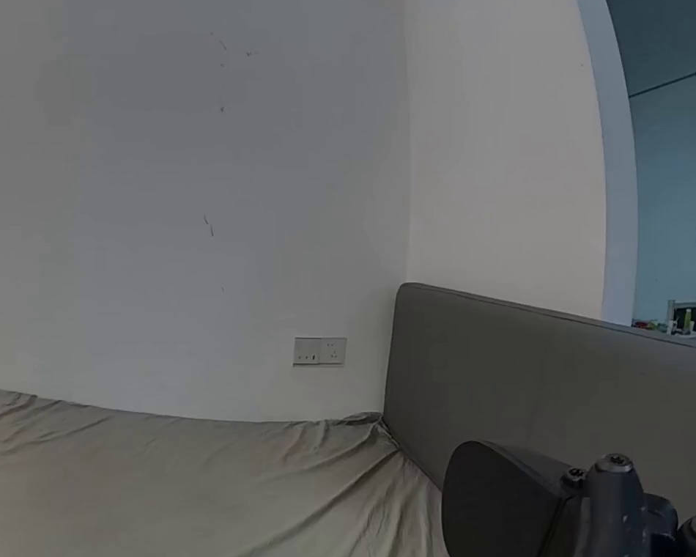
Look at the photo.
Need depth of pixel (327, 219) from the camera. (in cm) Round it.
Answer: Depth: 138cm.
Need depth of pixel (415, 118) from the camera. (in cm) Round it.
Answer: Depth: 140cm.
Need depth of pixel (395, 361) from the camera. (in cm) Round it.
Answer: Depth: 139cm.
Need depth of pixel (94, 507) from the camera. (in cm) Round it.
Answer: Depth: 70cm.
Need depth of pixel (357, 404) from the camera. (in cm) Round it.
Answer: Depth: 146cm.
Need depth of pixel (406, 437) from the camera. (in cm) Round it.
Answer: Depth: 126cm.
